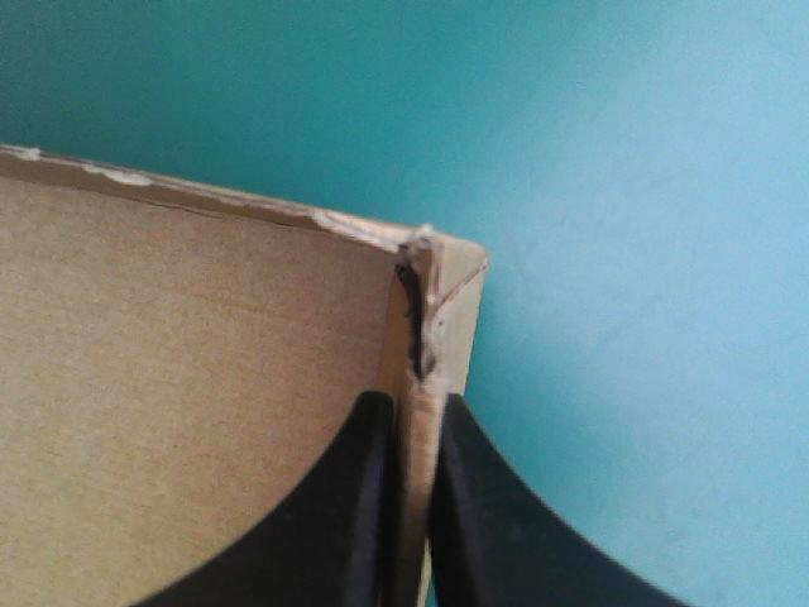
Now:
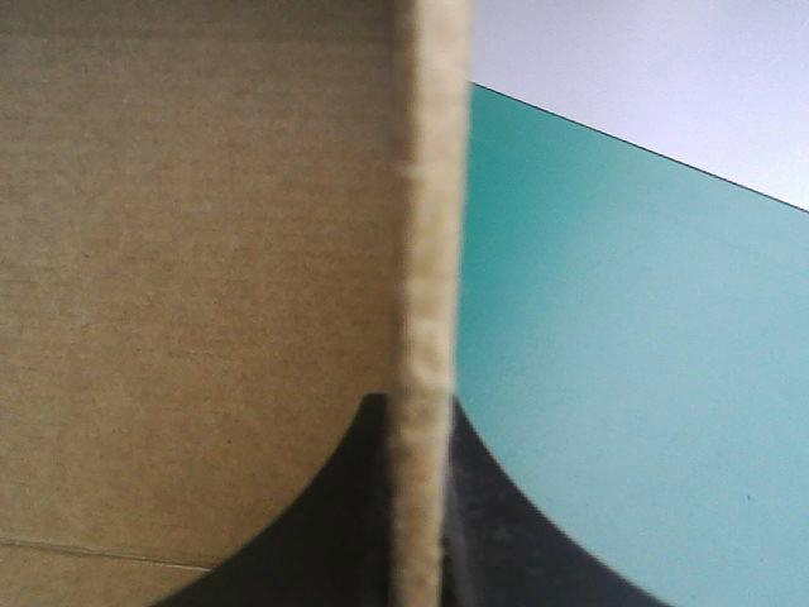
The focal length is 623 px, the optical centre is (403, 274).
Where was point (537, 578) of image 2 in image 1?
on the gripper
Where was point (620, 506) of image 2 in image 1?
[793, 406]
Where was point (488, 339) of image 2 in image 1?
[581, 89]
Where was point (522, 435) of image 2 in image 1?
[627, 271]
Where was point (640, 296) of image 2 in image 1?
out of view
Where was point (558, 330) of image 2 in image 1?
[721, 75]
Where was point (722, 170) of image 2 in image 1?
out of view
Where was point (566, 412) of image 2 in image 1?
[717, 234]
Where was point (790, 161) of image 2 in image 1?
out of view
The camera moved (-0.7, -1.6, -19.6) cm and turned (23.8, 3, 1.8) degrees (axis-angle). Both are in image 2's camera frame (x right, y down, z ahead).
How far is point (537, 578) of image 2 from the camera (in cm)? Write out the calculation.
Match in image 1: it moves with the camera, so can't triangulate
Depth ~ 6.5 cm
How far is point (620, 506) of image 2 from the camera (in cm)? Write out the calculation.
Match in image 1: (793, 406)
Lens distortion: small
With the camera's turn undone = (793, 406) rotated by (-23.8, -3, -1.8) degrees = (828, 696)
Parallax in x = 828 - 620 = 208 px
Pixels from centre = 828 - 403 = 425 px
Depth = (focal length * move right - pixels from centre * move ahead) / parallax = (623 * (-0.7) - 425 * (-19.6)) / 208 = (-436.1 - (-8330)) / 208 = 7893.9 / 208 = 38.0 cm
